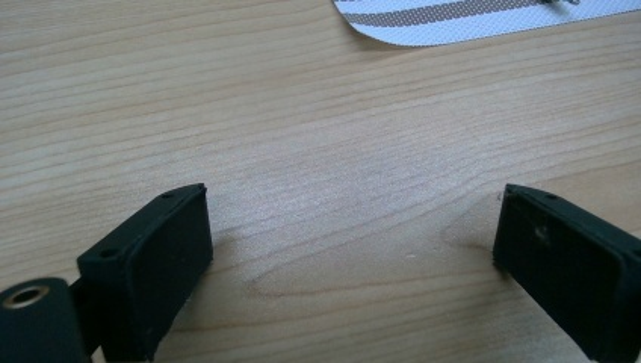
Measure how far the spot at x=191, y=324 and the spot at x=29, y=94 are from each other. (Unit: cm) roughly 11 cm
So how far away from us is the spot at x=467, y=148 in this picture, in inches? roughly 5 in
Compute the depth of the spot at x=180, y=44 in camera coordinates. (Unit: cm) roughly 14 cm
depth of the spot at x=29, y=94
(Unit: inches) roughly 5 in
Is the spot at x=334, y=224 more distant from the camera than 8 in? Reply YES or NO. NO
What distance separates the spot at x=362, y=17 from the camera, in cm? roughly 15 cm
